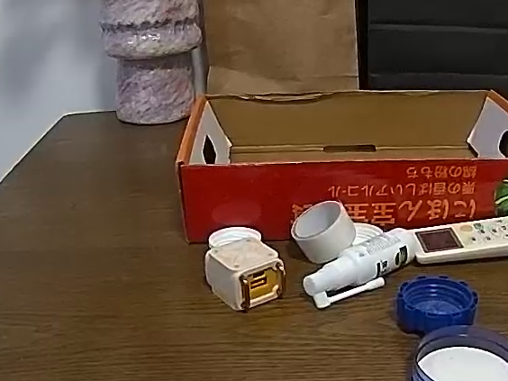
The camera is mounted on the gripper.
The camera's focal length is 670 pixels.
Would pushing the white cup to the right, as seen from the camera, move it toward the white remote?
Yes

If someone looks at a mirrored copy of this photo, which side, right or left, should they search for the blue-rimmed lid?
Left

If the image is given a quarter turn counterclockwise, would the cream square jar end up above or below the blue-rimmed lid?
Below

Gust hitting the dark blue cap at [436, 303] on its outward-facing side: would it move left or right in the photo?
Left

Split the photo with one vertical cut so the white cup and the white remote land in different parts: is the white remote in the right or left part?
Right

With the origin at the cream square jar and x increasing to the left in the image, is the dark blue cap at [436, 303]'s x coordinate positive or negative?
Negative

